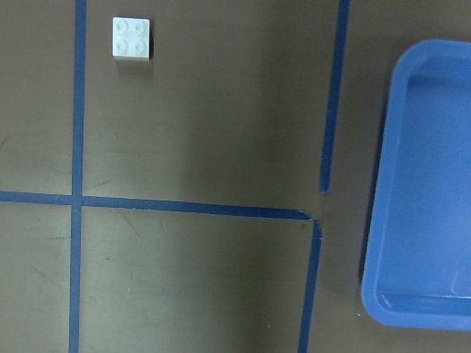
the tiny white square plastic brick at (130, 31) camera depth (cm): 37.1
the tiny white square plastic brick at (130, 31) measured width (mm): 32
